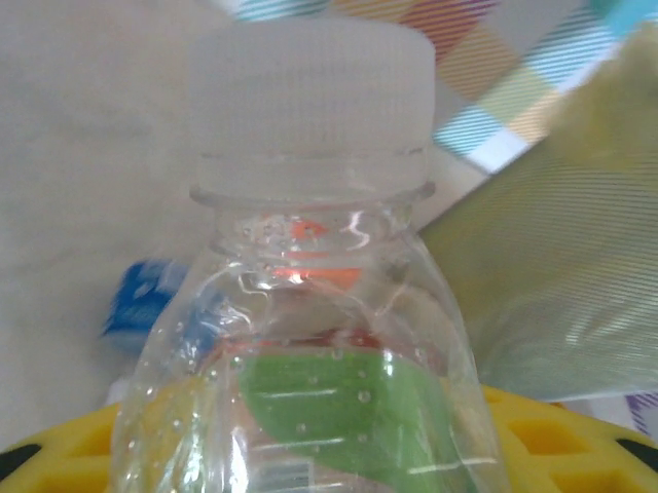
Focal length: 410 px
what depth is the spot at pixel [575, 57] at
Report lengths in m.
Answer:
0.555 metres.
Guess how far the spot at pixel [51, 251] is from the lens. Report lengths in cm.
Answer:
26.6 centimetres.
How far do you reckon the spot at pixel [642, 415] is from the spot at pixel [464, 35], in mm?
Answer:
690 millimetres.
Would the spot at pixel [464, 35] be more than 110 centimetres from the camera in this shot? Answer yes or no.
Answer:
No.
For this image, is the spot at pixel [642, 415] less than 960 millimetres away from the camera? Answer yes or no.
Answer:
Yes.
